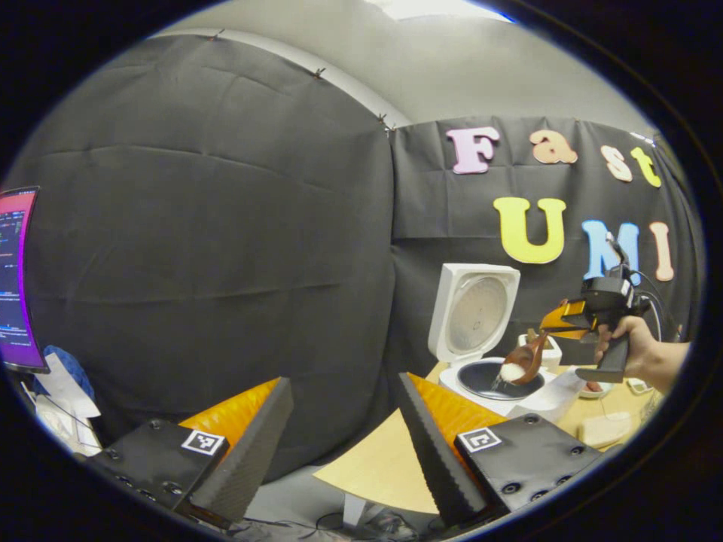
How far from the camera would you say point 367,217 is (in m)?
1.123

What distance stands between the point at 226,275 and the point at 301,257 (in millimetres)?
291

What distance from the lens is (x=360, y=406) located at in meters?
1.101

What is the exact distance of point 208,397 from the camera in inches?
20.79

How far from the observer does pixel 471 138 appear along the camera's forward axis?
1068mm

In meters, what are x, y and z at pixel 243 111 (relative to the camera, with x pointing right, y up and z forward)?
(-0.379, 0.617, 0.566)

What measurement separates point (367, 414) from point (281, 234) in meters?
1.171

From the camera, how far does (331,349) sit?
0.966m

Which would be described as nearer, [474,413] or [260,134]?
[474,413]

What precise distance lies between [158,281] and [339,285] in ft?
2.251

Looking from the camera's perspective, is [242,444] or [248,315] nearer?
[242,444]

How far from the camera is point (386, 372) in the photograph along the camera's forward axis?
1259 millimetres

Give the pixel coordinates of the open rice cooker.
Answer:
(489,379)

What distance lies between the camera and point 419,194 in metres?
1.245

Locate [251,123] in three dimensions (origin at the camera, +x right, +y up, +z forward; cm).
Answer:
(-35.5, 57.0, 59.9)

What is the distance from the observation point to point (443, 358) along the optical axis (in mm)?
540

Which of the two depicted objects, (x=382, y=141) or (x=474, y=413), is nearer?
(x=474, y=413)

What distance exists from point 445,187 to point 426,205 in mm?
161
